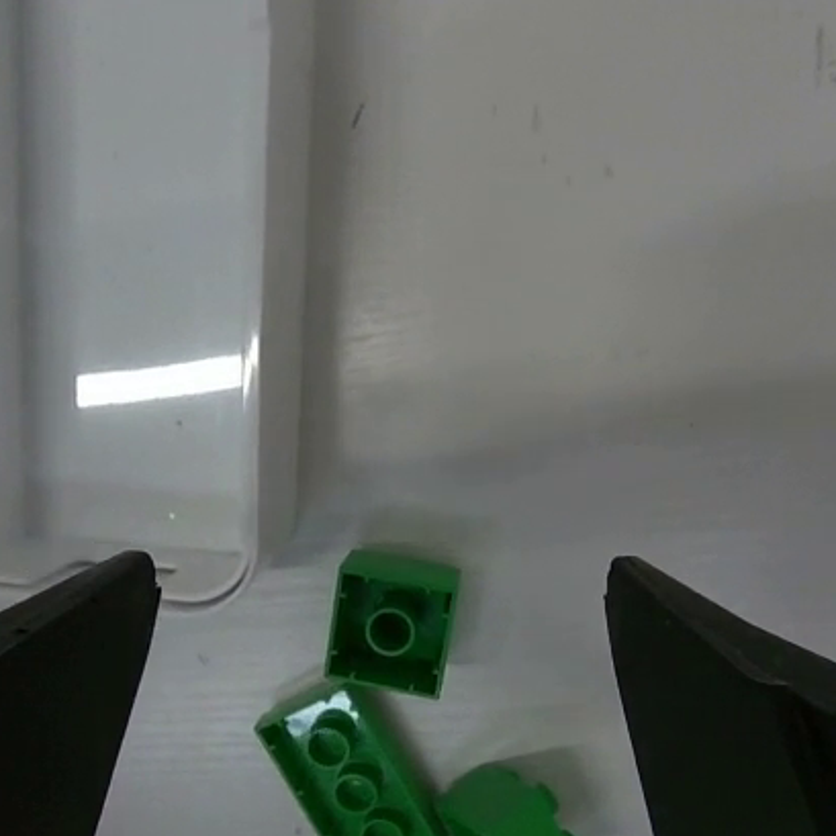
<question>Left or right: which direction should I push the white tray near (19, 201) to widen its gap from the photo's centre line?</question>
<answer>left</answer>
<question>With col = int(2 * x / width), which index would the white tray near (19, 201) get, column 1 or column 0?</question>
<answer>column 0</answer>
